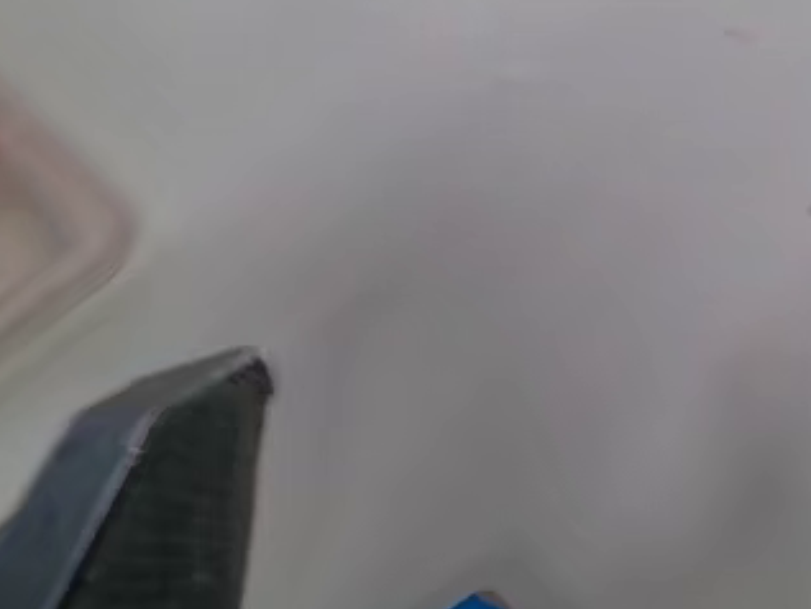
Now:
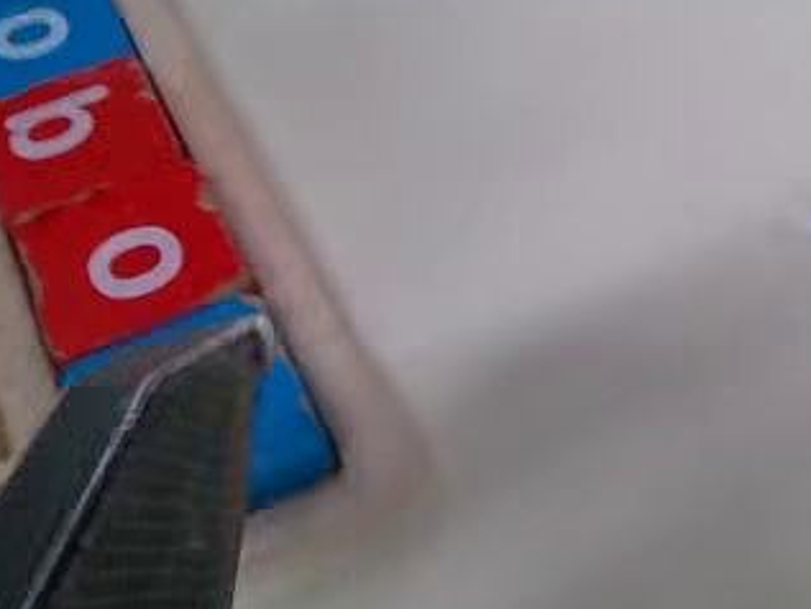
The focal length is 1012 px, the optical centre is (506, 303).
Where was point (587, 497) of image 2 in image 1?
[242, 211]
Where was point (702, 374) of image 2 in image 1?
[317, 102]
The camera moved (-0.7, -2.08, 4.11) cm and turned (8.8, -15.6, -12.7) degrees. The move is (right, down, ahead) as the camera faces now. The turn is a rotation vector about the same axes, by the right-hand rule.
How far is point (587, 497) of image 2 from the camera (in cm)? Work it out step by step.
In image 1: (242, 211)
Lens distortion: small
Without the rotation = (242, 211) rotated by (-8.8, 15.6, 12.7) degrees = (531, 343)
Parallax in y = 343 − 497 = -154 px
Pixels from centre = 343 − 303 = 40 px
Depth = (focal length × move down − pixels from centre × move ahead) ÷ parallax = (1012 × (-2.08) − 40 × 4.11) ÷ (-154) = (-2104.96 − 164.4) ÷ (-154) = -2269.36 ÷ (-154) = 14.7 cm
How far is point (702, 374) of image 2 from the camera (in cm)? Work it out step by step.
In image 1: (317, 102)
Lens distortion: small
Without the rotation = (317, 102) rotated by (-8.8, 15.6, 12.7) degrees = (625, 255)
Parallax in y = 255 − 374 = -119 px
Pixels from centre = 255 − 303 = -48 px
Depth = (focal length × move down − pixels from centre × move ahead) ÷ parallax = (1012 × (-2.08) − (-48) × 4.11) ÷ (-119) = (-2104.96 − (-197.28)) ÷ (-119) = -1907.68 ÷ (-119) = 16.0 cm
